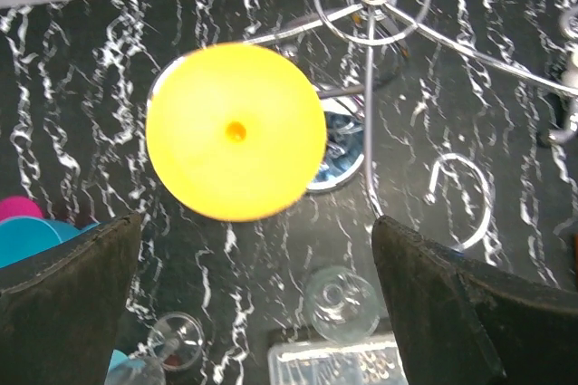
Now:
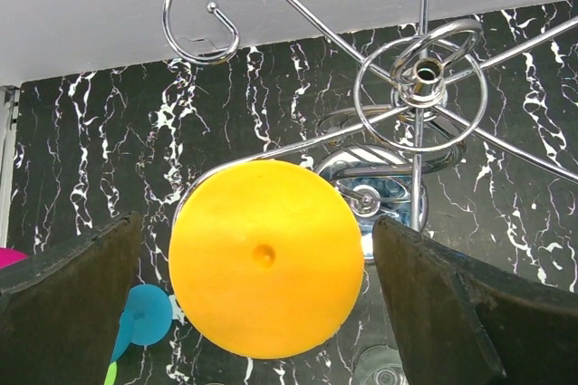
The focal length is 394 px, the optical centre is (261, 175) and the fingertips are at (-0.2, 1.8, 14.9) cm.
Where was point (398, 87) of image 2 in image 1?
out of view
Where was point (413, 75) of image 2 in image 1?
out of view
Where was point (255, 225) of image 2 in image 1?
[227, 104]
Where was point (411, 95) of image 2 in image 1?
out of view
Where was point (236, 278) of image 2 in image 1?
[212, 152]
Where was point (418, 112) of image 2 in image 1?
[370, 11]
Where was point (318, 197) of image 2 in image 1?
[286, 77]
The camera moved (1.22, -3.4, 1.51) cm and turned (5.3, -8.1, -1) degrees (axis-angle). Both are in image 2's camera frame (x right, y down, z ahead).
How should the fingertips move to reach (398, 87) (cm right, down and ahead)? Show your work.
Same point in image 1: out of view, so can't triangulate
Depth by eye: about 17.2 cm
Right of the camera = (x - centre x) * depth / focal length = (398 - 261) * 17.2 / 394 = 6.0 cm
Down from the camera = (y - centre y) * depth / focal length = (87 - 175) * 17.2 / 394 = -3.8 cm
Offset = (right, down, depth) - fingertips = (6.0, -3.8, 17.2) - (-0.2, 1.8, 14.9) = (6.2, -5.6, 2.3) cm
Between the fingers? no
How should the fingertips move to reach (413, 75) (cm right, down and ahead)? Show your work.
Same point in image 1: out of view, so can't triangulate
Depth by eye: about 15.7 cm
Right of the camera = (x - centre x) * depth / focal length = (413 - 261) * 15.7 / 394 = 6.1 cm
Down from the camera = (y - centre y) * depth / focal length = (75 - 175) * 15.7 / 394 = -4.0 cm
Offset = (right, down, depth) - fingertips = (6.1, -4.0, 15.7) - (-0.2, 1.8, 14.9) = (6.3, -5.8, 0.8) cm
Between the fingers? no
